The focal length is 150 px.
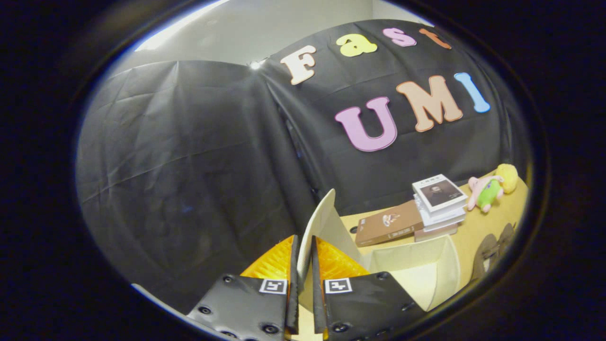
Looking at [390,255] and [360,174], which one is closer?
[390,255]

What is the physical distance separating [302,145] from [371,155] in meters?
0.428

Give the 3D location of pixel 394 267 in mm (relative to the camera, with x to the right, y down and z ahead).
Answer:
(229, 271, 289)

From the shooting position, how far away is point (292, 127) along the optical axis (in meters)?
0.948

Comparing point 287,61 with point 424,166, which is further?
point 287,61

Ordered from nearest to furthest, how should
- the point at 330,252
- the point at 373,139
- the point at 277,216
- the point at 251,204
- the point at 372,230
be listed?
the point at 330,252
the point at 372,230
the point at 251,204
the point at 277,216
the point at 373,139

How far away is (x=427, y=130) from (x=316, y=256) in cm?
90.4

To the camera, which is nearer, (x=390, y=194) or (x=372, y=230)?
(x=372, y=230)

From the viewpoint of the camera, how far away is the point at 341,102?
794 millimetres

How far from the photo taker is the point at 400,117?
0.675m

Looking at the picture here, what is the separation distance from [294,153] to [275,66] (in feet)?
2.727

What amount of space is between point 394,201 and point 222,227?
0.930 metres

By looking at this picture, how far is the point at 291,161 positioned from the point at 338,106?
1.519 feet

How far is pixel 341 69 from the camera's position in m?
0.708

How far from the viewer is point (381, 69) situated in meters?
0.600

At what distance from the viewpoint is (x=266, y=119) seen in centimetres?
83.3

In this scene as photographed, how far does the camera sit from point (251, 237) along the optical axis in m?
0.562

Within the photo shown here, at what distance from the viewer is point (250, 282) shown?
61 mm

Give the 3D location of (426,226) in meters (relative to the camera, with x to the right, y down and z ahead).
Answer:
(0.402, 0.193, 0.382)

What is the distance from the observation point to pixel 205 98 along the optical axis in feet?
1.766

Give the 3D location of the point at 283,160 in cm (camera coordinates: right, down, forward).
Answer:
(-12.6, -9.9, 82.9)

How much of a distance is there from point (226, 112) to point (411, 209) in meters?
0.974

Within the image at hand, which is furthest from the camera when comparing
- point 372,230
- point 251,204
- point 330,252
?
point 251,204
